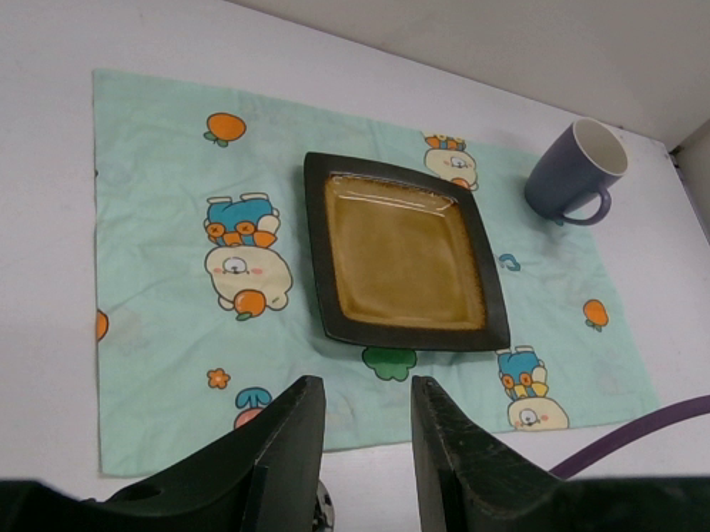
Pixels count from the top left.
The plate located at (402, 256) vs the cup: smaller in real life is the cup.
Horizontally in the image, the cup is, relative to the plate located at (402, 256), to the right.
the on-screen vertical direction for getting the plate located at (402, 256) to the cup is up
